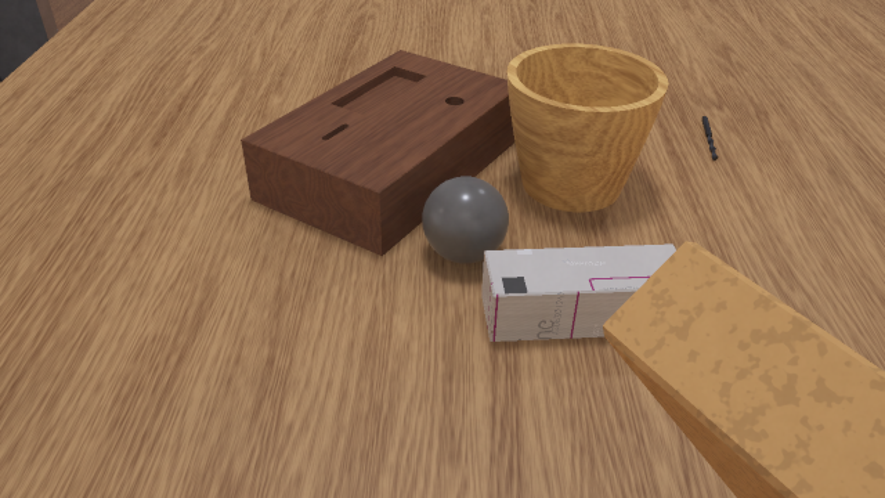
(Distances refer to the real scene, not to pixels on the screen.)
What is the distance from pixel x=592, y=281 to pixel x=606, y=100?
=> 15.1 centimetres
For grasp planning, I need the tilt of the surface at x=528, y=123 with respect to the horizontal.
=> 80°
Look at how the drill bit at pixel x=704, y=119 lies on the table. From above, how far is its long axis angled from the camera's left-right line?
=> 82°
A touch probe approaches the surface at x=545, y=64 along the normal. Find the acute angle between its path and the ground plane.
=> 8°
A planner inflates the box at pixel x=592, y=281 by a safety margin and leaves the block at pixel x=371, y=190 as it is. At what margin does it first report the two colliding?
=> 5.7 centimetres
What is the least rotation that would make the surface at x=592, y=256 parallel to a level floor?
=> 0°
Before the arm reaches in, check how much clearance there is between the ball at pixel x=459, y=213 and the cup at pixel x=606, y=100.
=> 3.7 centimetres
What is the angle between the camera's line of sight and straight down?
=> 52°
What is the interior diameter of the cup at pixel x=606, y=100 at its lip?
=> 7.4 centimetres
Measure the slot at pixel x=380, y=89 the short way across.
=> 2.5 centimetres
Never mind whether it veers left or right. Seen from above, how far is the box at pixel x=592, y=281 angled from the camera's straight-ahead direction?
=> 85°
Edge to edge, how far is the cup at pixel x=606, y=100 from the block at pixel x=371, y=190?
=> 1.3 centimetres
